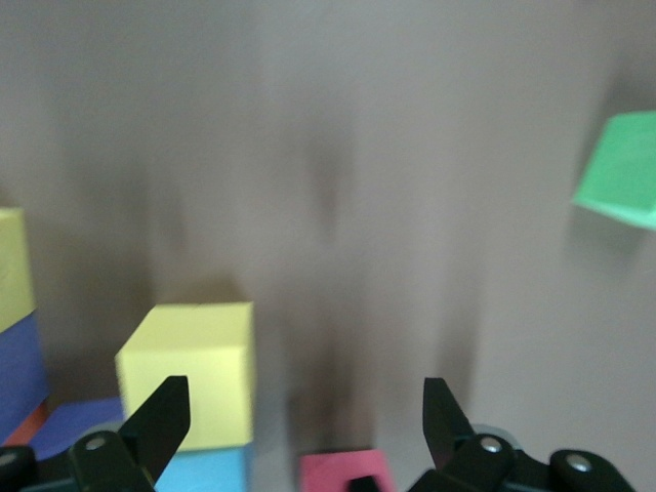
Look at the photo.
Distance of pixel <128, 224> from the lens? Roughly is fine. 237 mm
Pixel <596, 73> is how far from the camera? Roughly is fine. 253 mm
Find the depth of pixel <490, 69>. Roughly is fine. 243 mm
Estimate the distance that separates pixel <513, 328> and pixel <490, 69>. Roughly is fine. 179 mm
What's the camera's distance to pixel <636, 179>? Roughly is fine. 236 mm
